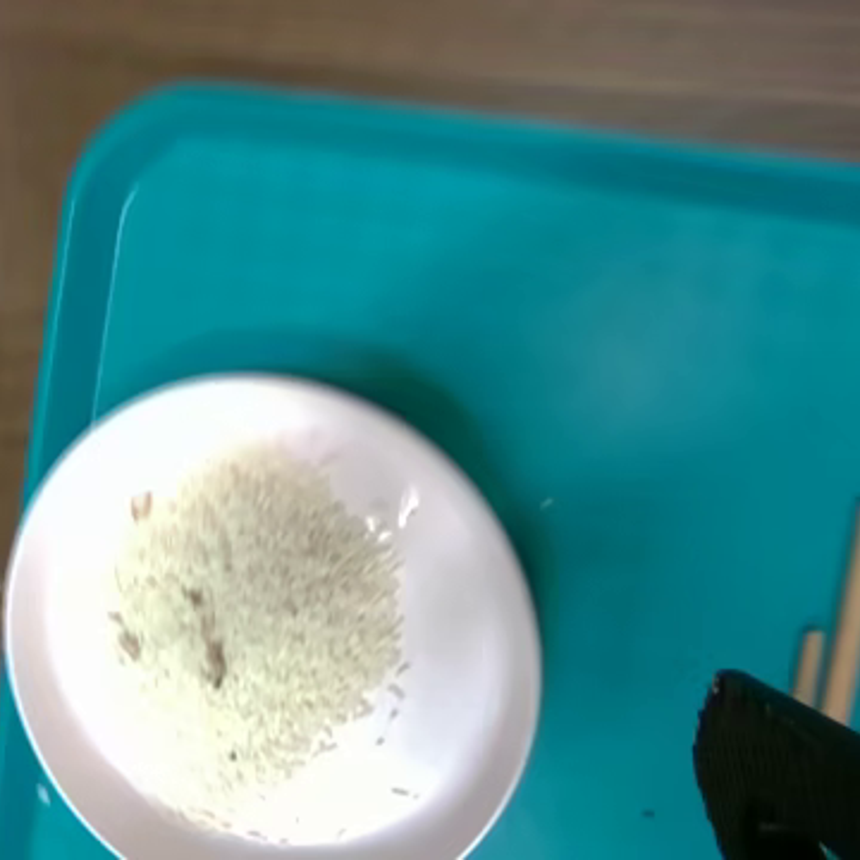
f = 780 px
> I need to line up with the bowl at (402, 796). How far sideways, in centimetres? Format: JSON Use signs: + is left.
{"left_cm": -2.7}
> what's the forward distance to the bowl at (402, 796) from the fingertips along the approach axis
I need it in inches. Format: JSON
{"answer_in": 4.7}
